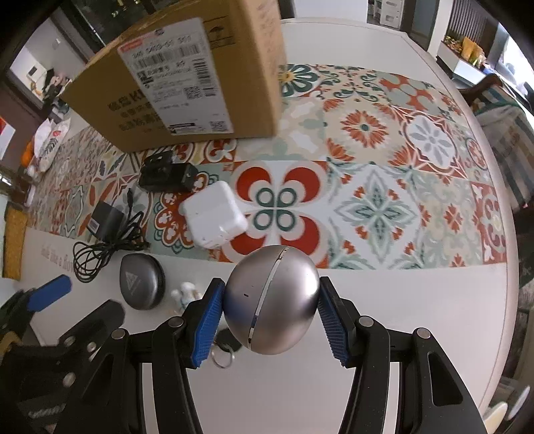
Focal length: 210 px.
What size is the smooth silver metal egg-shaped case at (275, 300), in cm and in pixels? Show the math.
Physical size ~ 5.0 cm
Endpoints: (228, 278), (313, 318)
Size in pixels = sqrt((313 - 228)**2 + (318 - 278)**2) = 94 px
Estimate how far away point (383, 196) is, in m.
0.165
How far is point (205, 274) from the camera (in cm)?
17.3
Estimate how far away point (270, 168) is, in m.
0.190
